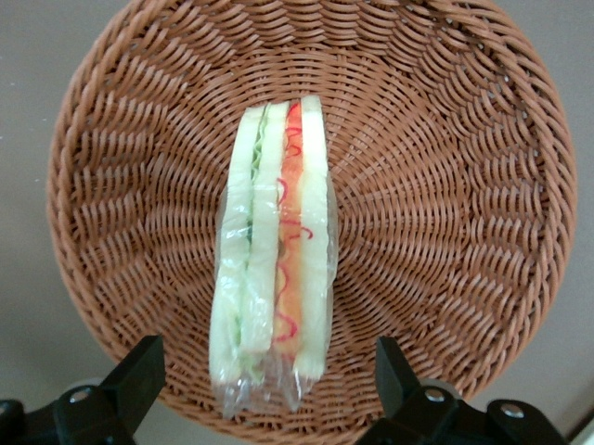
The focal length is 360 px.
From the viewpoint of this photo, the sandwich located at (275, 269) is 151 millimeters away.
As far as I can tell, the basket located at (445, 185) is 229 millimeters from the camera.
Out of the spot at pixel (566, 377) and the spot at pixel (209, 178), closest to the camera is the spot at pixel (209, 178).
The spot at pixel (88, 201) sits 215 millimeters from the camera.
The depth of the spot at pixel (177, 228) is 246 millimeters.
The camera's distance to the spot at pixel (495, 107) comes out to 193 millimeters.
